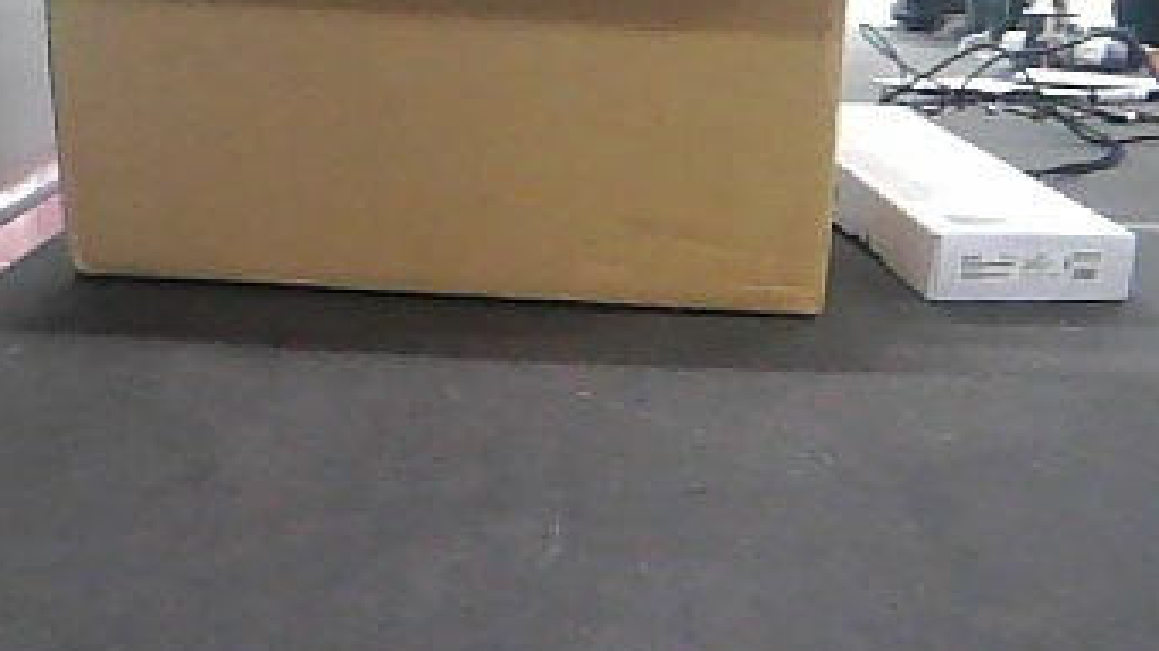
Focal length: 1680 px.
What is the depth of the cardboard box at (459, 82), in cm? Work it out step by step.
True size ≈ 45.0 cm
Edge pixels: (51, 59), (837, 105)
Size in pixels = √((837 - 51)² + (105 - 59)²) = 787 px
Depth = focal length · true size / size in pixels = 1680 · 45.0 / 787 = 96.1 cm
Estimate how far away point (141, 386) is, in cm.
82.4
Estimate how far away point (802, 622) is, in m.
0.609
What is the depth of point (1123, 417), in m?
0.869
